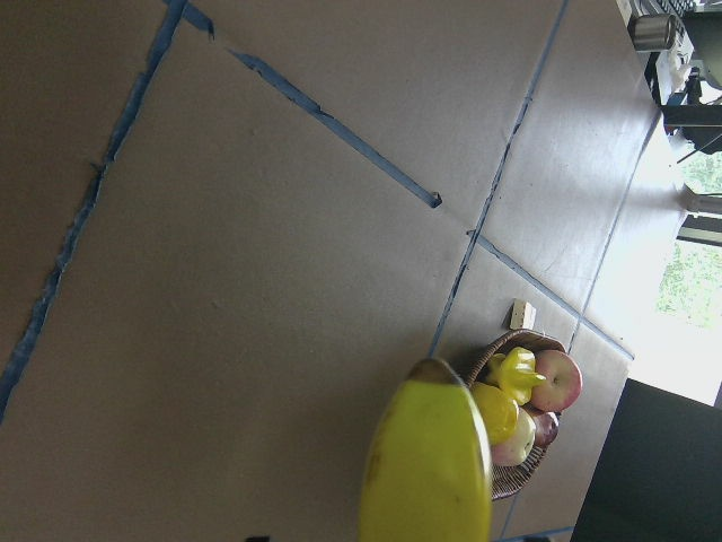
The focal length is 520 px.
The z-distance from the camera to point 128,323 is 33cm.
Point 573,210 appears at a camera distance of 78cm.
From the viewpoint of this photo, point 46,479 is 32cm away.
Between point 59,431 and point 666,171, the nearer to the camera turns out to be point 59,431.
